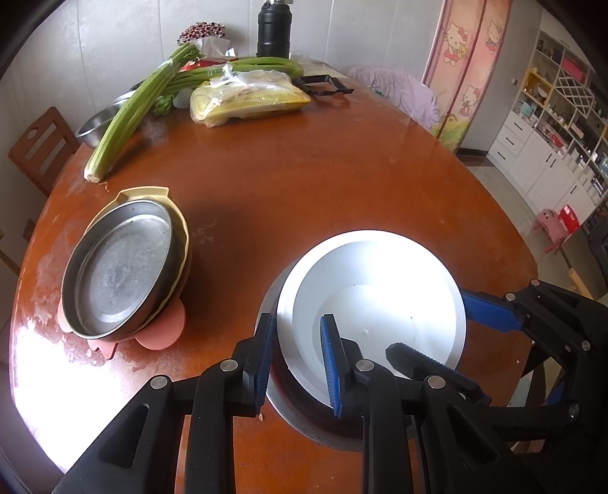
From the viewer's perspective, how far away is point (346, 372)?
75mm

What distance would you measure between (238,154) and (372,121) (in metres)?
0.288

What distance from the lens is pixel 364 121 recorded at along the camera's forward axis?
39.2cm

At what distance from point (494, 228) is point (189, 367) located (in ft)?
1.400

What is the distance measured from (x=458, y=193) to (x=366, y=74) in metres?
1.044

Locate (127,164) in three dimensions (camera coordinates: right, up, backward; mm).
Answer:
(-285, 159, -288)

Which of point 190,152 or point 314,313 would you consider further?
point 190,152

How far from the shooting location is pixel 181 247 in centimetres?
15.8

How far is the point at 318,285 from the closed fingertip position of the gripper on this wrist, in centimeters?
2.5

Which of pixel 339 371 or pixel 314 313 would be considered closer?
pixel 339 371

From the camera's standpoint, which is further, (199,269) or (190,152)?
(190,152)

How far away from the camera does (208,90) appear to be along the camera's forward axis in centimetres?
33.3

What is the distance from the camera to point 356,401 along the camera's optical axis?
65mm

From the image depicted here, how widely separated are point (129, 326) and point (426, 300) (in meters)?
0.195

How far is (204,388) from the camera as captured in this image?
0.065 metres

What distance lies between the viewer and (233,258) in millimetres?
210

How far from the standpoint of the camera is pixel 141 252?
175 mm

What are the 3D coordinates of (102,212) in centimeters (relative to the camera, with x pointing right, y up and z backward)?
(-20.7, 5.0, -17.8)

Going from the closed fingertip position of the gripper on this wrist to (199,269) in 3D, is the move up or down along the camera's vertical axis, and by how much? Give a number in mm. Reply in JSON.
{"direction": "up", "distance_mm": 26}

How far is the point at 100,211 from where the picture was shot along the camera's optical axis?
0.579ft

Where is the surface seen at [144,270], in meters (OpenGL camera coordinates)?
(-0.131, -0.008, -0.166)

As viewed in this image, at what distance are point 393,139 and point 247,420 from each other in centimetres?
45.6

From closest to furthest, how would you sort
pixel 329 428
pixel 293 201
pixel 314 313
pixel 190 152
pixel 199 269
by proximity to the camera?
pixel 329 428, pixel 314 313, pixel 199 269, pixel 293 201, pixel 190 152

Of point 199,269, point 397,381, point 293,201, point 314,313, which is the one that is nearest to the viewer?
point 397,381

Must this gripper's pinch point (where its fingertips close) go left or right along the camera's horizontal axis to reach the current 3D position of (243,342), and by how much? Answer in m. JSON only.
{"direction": "left", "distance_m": 0.024}

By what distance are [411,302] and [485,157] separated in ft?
10.758

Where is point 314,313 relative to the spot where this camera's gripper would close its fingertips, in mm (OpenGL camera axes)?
(9, 2, -12)
